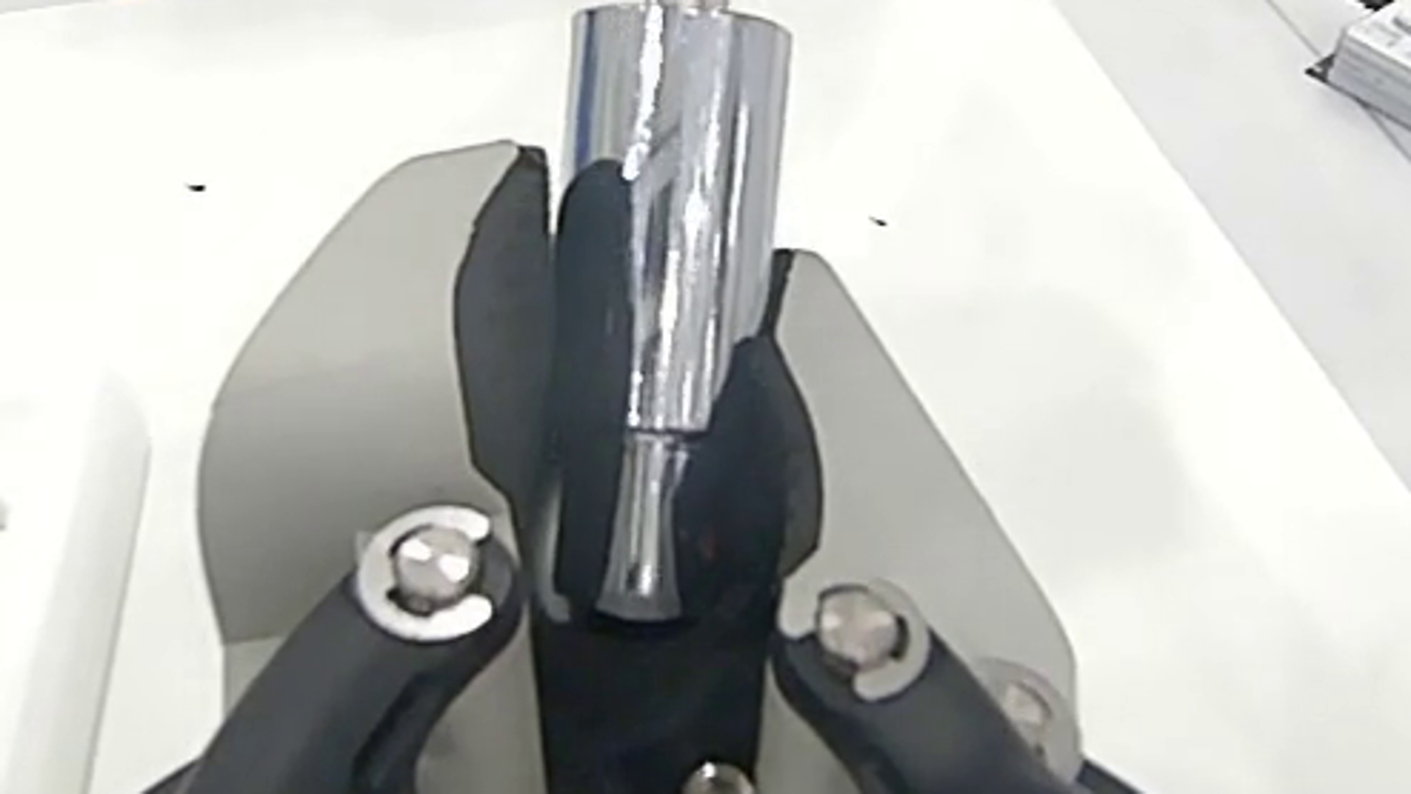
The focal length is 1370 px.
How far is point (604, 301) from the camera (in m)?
0.111
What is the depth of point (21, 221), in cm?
50.7
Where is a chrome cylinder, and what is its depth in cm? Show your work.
Location: (675, 95)
Endpoints: (647, 619), (683, 6)
Apparent span = √((683 - 647)² + (619 - 6)²) = 614 px
Actual span ≈ 4.9 cm
Depth = focal length · actual span / apparent span = 1370 · 4.9 / 614 = 10.9 cm
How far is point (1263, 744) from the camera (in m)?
0.348
